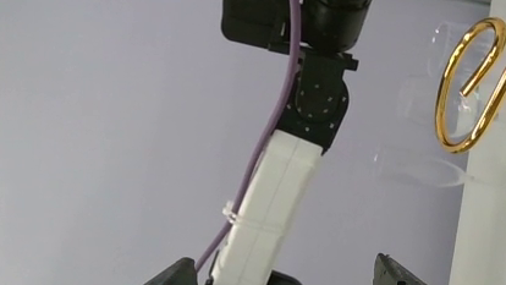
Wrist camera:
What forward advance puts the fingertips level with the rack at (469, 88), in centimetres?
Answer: 8.1
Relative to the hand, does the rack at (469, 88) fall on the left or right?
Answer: right
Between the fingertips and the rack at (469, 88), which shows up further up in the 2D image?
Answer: the rack at (469, 88)
